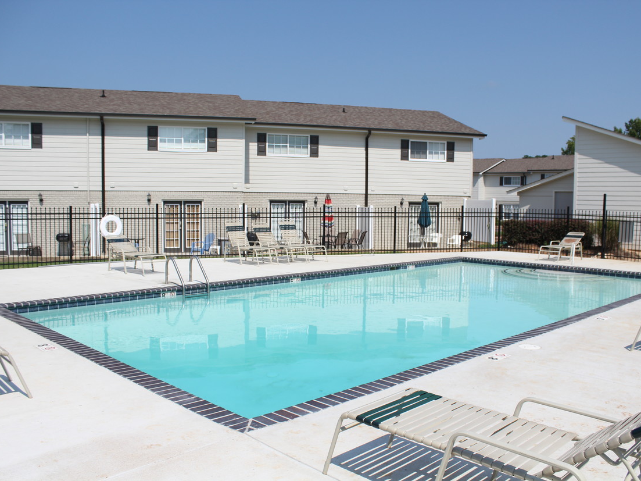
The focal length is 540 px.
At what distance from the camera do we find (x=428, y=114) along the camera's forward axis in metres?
25.9

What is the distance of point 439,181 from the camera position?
922 inches

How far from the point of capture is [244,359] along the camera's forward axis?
7128 mm

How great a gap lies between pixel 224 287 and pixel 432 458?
848 cm

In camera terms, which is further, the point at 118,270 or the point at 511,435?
the point at 118,270

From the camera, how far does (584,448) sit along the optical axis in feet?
8.68

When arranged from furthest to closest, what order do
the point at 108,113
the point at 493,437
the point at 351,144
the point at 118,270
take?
the point at 351,144 → the point at 108,113 → the point at 118,270 → the point at 493,437

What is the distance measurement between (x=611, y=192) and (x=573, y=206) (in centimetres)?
165

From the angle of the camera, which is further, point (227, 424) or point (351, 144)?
point (351, 144)

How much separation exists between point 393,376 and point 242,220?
1435 cm

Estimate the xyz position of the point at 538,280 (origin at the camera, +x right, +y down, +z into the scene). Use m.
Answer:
(5.64, 1.02, 13.82)

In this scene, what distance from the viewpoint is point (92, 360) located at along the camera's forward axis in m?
5.90

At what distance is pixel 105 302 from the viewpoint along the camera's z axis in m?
10.1

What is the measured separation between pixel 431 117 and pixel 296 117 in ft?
23.5

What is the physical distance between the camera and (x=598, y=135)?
72.6ft

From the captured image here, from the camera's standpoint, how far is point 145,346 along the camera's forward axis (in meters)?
7.68

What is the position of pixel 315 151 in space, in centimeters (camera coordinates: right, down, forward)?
(-18, -361, 2190)

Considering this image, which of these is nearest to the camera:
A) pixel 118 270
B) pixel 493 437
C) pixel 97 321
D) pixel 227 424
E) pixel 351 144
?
pixel 493 437

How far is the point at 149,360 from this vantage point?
7.08 metres

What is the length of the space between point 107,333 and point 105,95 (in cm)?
1601

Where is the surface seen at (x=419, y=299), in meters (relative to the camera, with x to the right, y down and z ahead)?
(2.08, 1.24, 11.31)

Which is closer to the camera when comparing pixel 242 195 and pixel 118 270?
pixel 118 270

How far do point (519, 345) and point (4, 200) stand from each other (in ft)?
61.0
